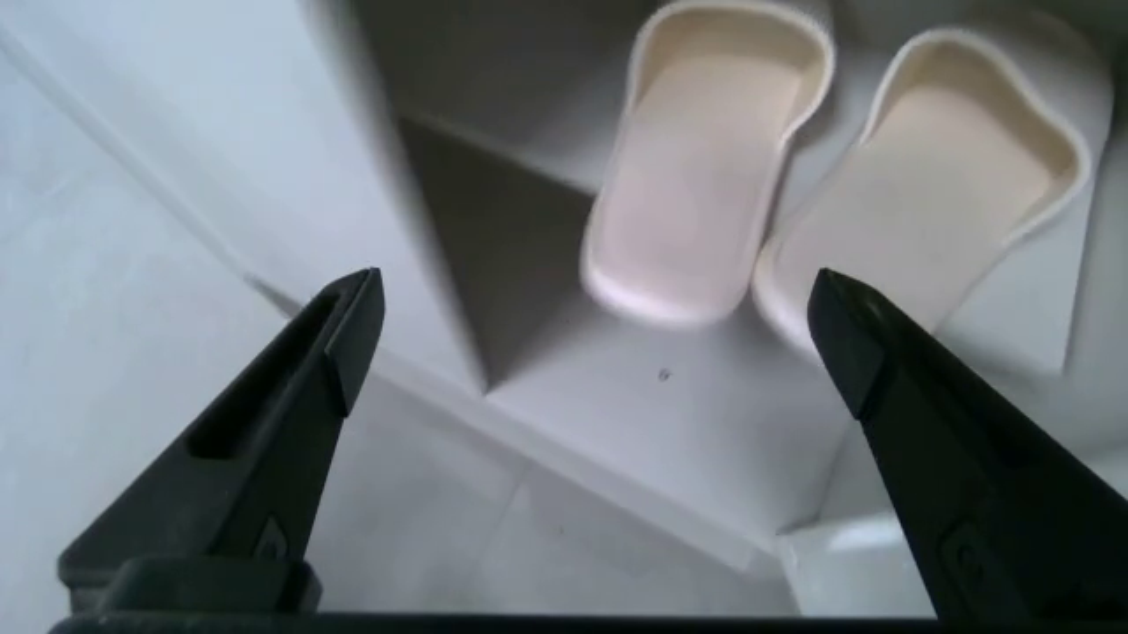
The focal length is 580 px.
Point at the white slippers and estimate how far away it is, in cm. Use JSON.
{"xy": [716, 150], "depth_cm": 28.2}
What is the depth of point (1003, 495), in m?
0.07
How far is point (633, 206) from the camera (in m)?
0.27
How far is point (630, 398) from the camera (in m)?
0.48
